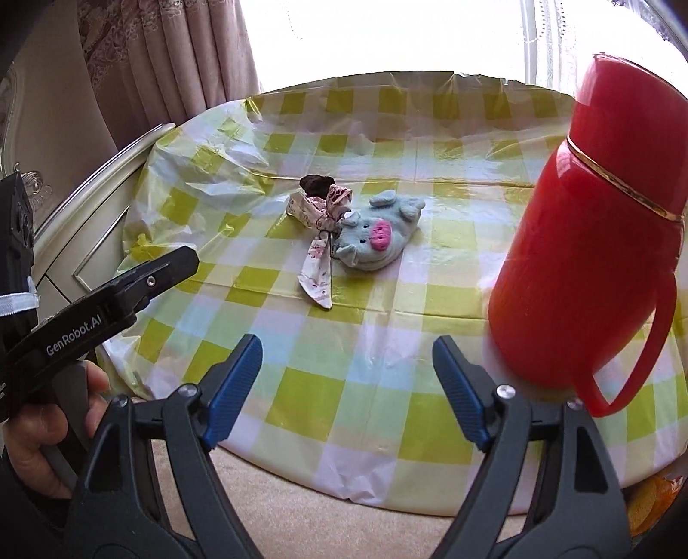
### Quick one: the surface at column 322, row 398 nearer the lens than the surface at column 164, row 272?
Nope.

### depth of the plush pig at column 374, row 236
Reply in plain English.
27.0 cm from the camera.

### Which sits further from the lens, the knotted strip at column 318, row 244 or the surface at column 219, row 64? Reply in plain English.
That's the surface at column 219, row 64.

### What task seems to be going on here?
Someone seems to be using hand-held grippers to handle things on a table.

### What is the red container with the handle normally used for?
It looks like a vacuum flask or jug, which is normally used to keep drinks hot or cold and pour them.

### camera-to-surface at column 175, row 361 minus camera-to-surface at column 551, row 346? Reply in plain English.
11.2 cm behind.

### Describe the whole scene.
A table with a yellow-green, white and pale blue checked cover stands in front of a bright window. A small blue-grey plush pig with a pink snout lies on it beside a patterned fabric bow, and a large red jug stands to the right. Black gripper parts are in the foreground, and a hand holds a device at the left.

